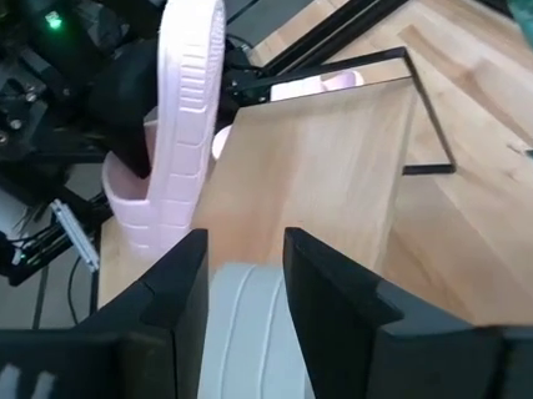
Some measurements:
[request] What's the move from fingertips to the pink slide at 192,6, per gripper axis?
Options: 2.1 cm right, 6.5 cm down and 14.6 cm forward | 2.1 cm left, 6.5 cm down and 14.6 cm forward | 2.1 cm left, 6.5 cm up and 14.6 cm forward | 2.1 cm right, 6.5 cm up and 14.6 cm forward
[reply] 2.1 cm left, 6.5 cm up and 14.6 cm forward
